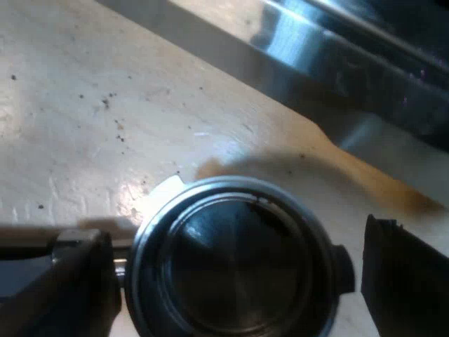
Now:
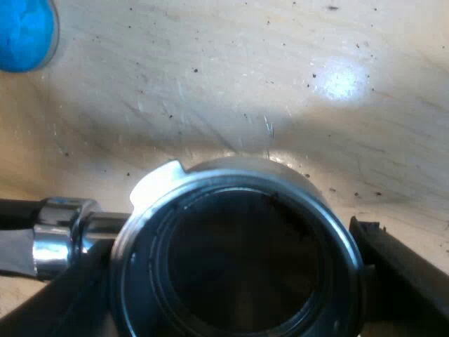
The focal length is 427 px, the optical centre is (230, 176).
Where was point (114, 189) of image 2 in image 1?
out of view
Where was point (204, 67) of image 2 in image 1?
[52, 205]
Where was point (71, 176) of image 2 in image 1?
out of view
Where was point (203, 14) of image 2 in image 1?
[66, 145]
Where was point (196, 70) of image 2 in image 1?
[40, 206]
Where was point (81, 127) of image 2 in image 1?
out of view
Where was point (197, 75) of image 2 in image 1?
[40, 212]
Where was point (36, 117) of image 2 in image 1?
out of view
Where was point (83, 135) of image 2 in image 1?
out of view
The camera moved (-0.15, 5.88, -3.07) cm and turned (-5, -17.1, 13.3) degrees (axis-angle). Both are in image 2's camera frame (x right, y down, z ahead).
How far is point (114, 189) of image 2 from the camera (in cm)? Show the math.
Same point in image 1: out of view, so can't triangulate
Depth by eye ≈ 24.5 cm
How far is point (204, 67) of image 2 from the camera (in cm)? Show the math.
Same point in image 1: (52, 205)
Lens distortion: small
Corrected for the turn = (52, 205) rotated by (5, 17.1, -13.3) degrees = (194, 190)
Shift in y = 190 - 67 = 123 px
Pixels from centre = 190 - 176 = 14 px
Depth = (focal length * move down - pixels from centre * move ahead) / shift = (427 * 5.88 - 14 * (-3.07)) / 123 = (2510.76 - (-42.98)) / 123 = 2553.74 / 123 = 20.8 cm
